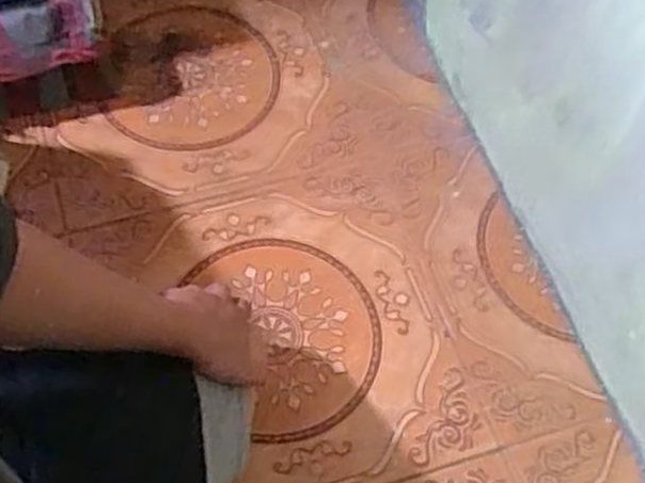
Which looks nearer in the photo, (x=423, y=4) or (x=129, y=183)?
(x=129, y=183)

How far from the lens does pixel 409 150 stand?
109.3 cm

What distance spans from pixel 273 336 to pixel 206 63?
16.25 inches

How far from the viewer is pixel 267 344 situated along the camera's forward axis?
3.134 ft

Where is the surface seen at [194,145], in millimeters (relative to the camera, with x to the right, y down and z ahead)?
(-166, -125, 1085)

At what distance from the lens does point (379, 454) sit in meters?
0.90

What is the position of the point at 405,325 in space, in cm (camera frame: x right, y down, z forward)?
(9.7, 9.9, 98.5)

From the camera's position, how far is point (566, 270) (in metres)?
0.98

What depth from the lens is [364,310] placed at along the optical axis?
3.246 feet

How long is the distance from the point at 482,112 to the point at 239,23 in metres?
0.37

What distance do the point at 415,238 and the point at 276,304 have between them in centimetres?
19.5

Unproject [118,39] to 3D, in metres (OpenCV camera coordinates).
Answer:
(-0.284, -0.280, 1.156)

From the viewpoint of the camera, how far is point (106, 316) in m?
0.64

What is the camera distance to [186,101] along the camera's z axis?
1119mm

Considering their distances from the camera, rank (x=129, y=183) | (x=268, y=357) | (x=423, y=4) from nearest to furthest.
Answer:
1. (x=268, y=357)
2. (x=129, y=183)
3. (x=423, y=4)

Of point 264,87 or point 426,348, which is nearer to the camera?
point 426,348

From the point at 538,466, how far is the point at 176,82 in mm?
667

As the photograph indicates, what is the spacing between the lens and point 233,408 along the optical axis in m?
0.73

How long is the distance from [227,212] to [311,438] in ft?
0.99

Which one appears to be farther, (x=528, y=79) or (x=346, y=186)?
(x=346, y=186)

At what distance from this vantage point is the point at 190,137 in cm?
109.5

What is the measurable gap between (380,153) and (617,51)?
1.209ft

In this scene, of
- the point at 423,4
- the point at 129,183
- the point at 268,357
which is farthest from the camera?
the point at 423,4
